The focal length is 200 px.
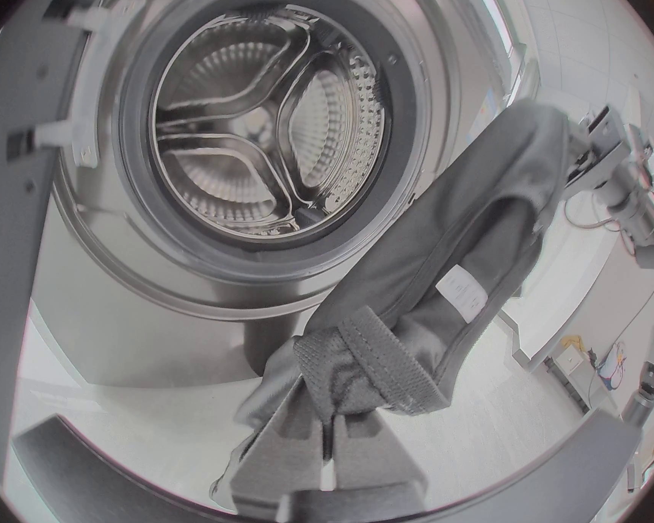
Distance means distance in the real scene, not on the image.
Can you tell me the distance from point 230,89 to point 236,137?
3.99 inches

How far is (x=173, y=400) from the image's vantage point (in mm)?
272

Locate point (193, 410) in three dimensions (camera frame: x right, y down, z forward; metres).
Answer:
(-0.259, 0.293, 0.279)

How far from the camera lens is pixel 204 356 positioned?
0.27 metres

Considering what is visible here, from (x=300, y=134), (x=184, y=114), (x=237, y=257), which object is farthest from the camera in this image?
(x=300, y=134)

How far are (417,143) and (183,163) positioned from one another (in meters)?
0.44

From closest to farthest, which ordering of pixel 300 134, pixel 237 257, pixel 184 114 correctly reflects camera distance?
1. pixel 237 257
2. pixel 184 114
3. pixel 300 134

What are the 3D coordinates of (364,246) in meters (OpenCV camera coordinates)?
(0.058, -0.023, 0.302)

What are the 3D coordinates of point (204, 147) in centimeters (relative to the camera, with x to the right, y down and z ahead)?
(-25.7, -24.0, 33.4)

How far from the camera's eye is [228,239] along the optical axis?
0.24m

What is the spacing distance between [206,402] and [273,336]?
0.22m

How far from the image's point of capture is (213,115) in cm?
30.0

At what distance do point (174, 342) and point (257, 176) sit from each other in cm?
38.5

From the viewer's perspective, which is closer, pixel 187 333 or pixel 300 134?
pixel 187 333

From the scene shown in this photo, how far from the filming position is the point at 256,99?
1.037 ft

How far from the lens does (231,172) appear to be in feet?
1.30

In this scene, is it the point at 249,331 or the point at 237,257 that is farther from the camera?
the point at 249,331

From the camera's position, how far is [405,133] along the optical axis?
0.22 m

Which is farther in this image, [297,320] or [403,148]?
[297,320]

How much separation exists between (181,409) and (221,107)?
0.60 m

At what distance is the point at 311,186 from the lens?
0.53 m

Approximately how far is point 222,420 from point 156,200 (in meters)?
0.41

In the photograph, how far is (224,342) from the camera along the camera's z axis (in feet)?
0.89
